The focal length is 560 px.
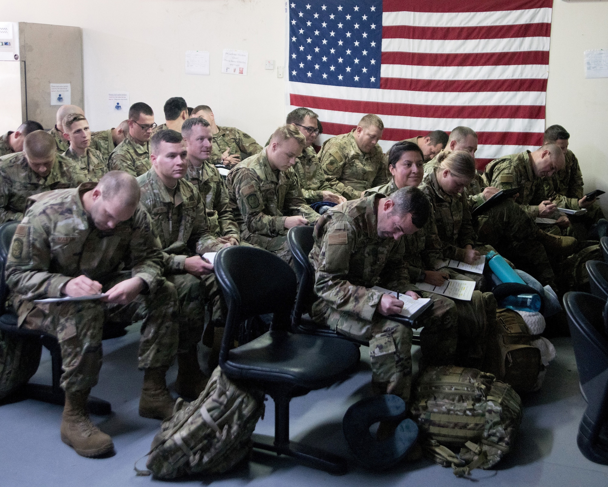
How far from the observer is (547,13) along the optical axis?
18.0 feet

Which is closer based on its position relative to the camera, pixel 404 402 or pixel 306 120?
pixel 404 402

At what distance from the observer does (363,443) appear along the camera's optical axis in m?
2.24

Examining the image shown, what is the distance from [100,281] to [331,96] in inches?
166

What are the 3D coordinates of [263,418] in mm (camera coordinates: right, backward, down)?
(-178, -2455, 761)

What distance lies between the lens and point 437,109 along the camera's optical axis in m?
5.94

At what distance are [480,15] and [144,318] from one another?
473 centimetres

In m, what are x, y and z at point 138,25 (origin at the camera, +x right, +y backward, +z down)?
(-1.95, -6.64, -2.57)

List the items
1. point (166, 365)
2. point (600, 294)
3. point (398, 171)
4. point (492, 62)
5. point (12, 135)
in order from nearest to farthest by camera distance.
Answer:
point (600, 294), point (166, 365), point (398, 171), point (12, 135), point (492, 62)

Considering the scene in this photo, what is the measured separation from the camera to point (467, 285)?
9.87ft

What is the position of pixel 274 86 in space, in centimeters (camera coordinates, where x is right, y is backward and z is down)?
(-34, -639, -178)

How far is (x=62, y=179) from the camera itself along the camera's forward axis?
148 inches

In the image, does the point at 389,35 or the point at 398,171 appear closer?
the point at 398,171

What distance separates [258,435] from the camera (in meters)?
2.45

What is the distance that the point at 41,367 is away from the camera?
3.10 m

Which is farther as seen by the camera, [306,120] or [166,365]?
[306,120]

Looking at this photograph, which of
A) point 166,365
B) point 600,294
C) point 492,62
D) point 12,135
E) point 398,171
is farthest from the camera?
point 492,62

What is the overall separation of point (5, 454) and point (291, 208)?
235 cm

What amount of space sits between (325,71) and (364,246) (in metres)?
4.06

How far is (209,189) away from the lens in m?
3.55

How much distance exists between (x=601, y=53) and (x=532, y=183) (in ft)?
5.81

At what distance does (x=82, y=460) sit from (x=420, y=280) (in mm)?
1877

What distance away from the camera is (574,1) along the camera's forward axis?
5.41m
